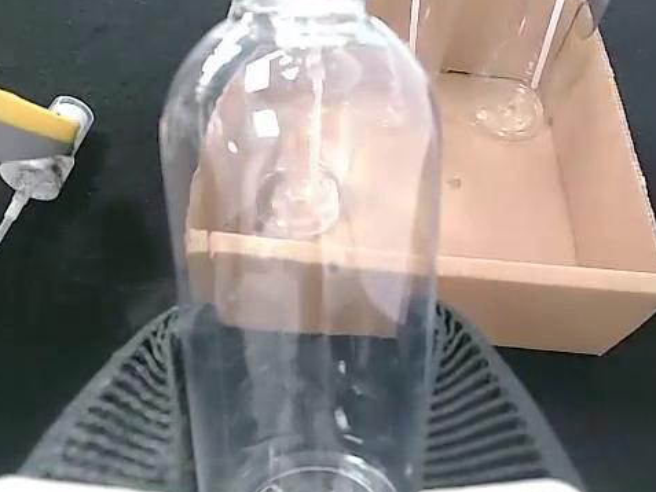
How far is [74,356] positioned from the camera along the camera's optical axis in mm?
209

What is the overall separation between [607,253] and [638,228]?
1.8cm

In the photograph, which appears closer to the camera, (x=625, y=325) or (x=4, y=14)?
(x=625, y=325)

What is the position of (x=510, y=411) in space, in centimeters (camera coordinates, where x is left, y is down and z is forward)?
(-2.8, 2.5, 9.6)

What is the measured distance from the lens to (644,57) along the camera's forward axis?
0.285 meters

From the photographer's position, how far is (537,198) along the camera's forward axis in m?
0.242

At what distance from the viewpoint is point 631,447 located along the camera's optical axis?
0.204 m

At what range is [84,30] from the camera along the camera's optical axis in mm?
268

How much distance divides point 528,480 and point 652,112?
9.31 inches

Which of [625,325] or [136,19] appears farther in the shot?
[136,19]

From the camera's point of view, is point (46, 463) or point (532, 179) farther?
point (532, 179)

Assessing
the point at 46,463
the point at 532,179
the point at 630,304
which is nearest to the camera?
the point at 46,463

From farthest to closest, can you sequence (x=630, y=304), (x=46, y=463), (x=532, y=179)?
(x=532, y=179) → (x=630, y=304) → (x=46, y=463)

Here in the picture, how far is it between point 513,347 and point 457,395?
122 millimetres

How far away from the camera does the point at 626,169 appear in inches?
7.93

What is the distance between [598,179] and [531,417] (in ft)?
0.486

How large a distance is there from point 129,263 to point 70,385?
4.5 centimetres

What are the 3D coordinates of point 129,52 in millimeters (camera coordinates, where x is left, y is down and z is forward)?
(85, -83, 264)

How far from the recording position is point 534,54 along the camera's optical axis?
0.246 m

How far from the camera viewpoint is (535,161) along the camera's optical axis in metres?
0.250

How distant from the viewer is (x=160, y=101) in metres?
0.254

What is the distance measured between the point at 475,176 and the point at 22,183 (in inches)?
6.74

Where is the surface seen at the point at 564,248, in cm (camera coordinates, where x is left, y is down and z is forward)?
(-8.8, 0.1, 23.1)
